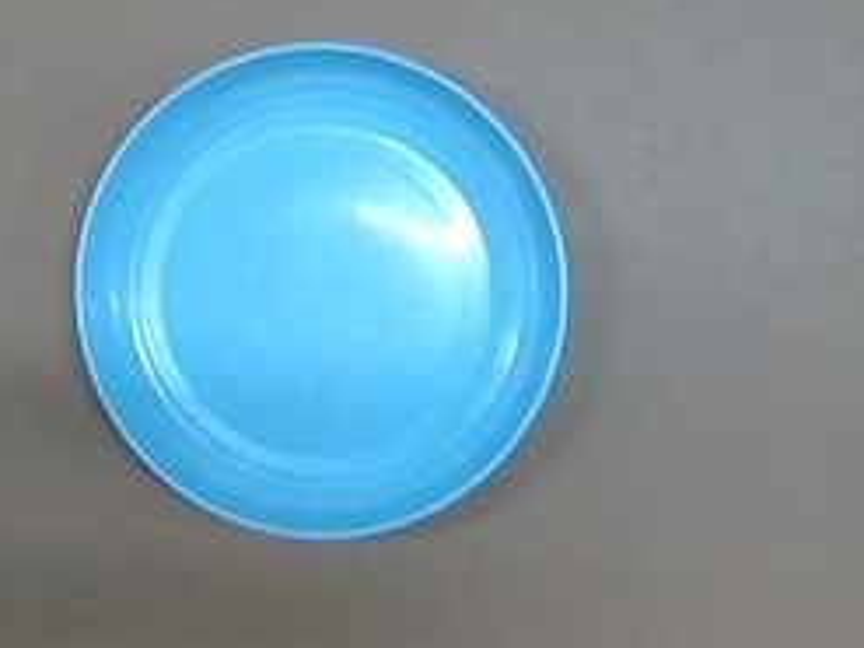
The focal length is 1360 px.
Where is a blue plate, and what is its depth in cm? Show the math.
Location: (320, 257)
Edge pixels: (321, 47), (321, 537)
Apparent size = 537 - 47 = 490 px
Real size ≈ 19.6 cm
Depth = focal length * real size / apparent size = 1360 * 19.6 / 490 = 54.4 cm
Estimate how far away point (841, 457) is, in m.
0.572
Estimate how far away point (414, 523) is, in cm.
57.7
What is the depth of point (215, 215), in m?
0.555
